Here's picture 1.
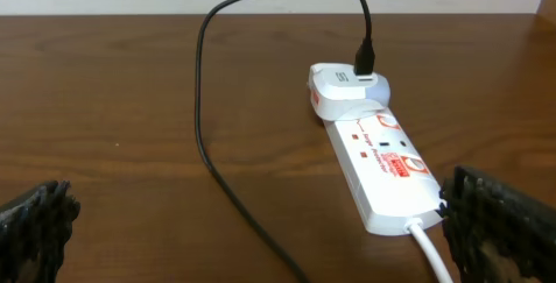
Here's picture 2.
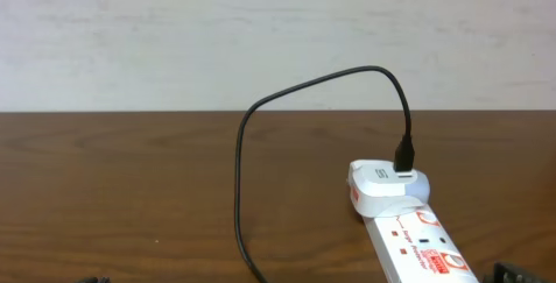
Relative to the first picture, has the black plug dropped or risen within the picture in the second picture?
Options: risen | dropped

dropped

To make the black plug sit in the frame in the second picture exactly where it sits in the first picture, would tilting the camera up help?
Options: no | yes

no

